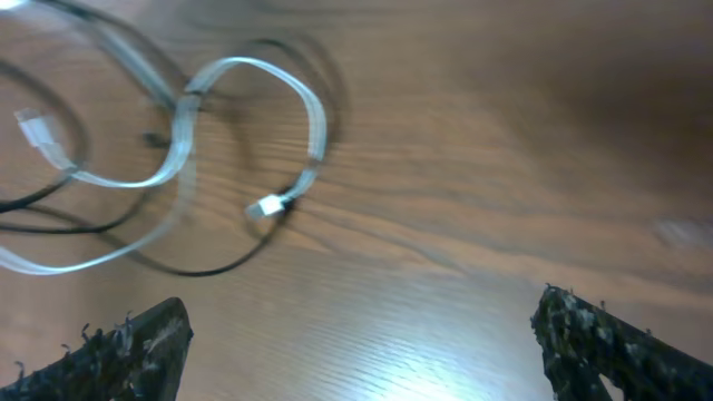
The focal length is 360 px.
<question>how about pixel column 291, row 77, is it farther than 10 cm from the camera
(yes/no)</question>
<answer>yes</answer>
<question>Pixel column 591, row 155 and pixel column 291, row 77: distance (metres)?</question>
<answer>Looks like 0.249 m.</answer>
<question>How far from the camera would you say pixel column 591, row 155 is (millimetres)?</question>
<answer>215 mm or so.</answer>
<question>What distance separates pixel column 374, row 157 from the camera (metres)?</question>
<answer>That's 0.284 m.</answer>
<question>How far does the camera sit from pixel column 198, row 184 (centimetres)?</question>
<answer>Depth: 37.6 cm.</answer>
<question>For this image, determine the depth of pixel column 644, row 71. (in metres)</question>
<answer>0.208 m, roughly.</answer>
